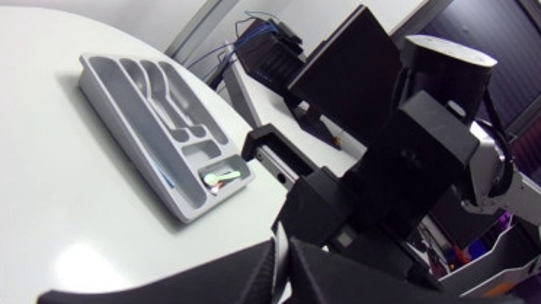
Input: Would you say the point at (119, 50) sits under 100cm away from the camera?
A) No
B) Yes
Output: B
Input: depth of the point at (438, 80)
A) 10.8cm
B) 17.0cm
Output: B
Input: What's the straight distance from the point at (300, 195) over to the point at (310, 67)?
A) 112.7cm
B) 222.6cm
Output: A
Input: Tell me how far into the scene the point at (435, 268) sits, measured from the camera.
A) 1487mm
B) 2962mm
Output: A
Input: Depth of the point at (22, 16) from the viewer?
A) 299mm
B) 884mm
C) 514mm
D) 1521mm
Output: C
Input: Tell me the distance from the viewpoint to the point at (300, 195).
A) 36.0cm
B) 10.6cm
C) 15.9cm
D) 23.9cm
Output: C
